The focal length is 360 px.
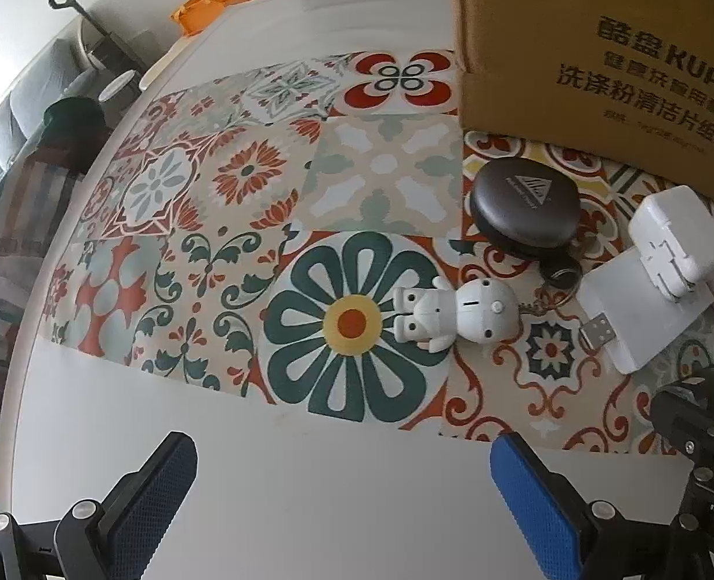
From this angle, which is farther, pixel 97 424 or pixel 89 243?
pixel 89 243

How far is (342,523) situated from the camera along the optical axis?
0.419 feet

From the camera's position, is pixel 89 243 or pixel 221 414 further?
pixel 89 243

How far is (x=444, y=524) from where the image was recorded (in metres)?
0.12

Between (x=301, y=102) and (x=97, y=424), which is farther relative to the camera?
(x=301, y=102)

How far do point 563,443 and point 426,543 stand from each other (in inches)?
2.83

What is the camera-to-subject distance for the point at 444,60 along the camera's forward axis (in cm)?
24.2

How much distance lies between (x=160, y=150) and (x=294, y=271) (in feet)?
0.68

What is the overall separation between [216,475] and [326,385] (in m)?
0.07

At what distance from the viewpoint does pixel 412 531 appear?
12.1 centimetres

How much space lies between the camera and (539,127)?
0.17 meters

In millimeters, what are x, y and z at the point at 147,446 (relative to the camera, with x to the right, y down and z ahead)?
(-117, 84, 159)

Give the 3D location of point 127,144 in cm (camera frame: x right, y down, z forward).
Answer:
(-23.9, -16.3, 29.9)

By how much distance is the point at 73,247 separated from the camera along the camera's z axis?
25.0 centimetres

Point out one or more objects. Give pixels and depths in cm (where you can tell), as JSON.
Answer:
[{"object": "brown cardboard box printed KUPOH", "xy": [620, 62]}, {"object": "patterned floral tile mat", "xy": [209, 265], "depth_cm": 19.8}, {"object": "small white robot-figure keychain", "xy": [455, 314], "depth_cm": 13.5}, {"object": "triangle logo", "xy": [536, 189], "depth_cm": 14.3}, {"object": "flat white rectangular plate", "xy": [638, 317], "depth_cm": 12.0}, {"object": "white square power adapter", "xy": [678, 242]}]

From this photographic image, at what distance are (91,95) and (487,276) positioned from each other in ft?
6.69

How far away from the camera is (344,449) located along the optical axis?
141 millimetres

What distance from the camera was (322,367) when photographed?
0.519ft
